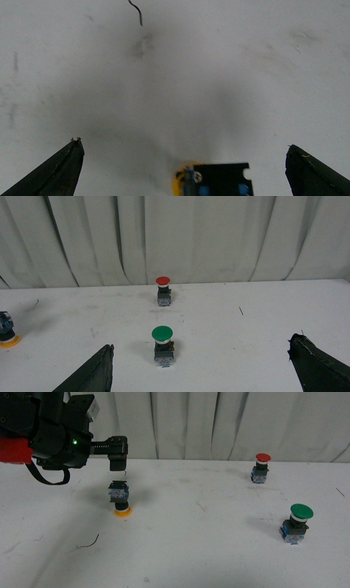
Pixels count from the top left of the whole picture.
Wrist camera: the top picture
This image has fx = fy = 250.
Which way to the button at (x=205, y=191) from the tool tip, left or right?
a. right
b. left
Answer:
a
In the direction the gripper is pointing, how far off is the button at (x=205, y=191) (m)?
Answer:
0.011 metres.
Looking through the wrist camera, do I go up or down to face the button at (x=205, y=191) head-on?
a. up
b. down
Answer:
b
